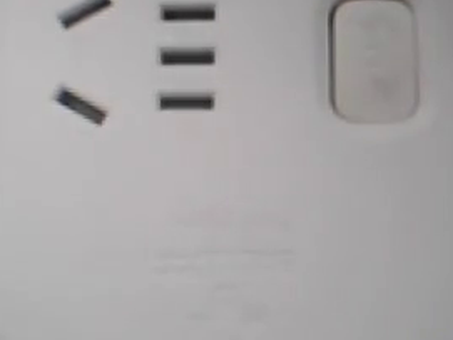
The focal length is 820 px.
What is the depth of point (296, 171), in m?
0.107
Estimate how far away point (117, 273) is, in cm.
10.5
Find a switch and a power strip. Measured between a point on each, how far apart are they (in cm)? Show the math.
Switch: pixel (371, 29), depth ≈ 11.1 cm
Power strip: pixel (234, 247), depth ≈ 10.5 cm
Gap across the image ≈ 3.4 cm
Depth gap = 11.1 - 10.5 = 0.6 cm
Distance = sqrt(gap across the image^2 + depth gap^2) = sqrt(3.4^2 + 0.6^2) = 3.5 cm
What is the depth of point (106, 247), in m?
0.106
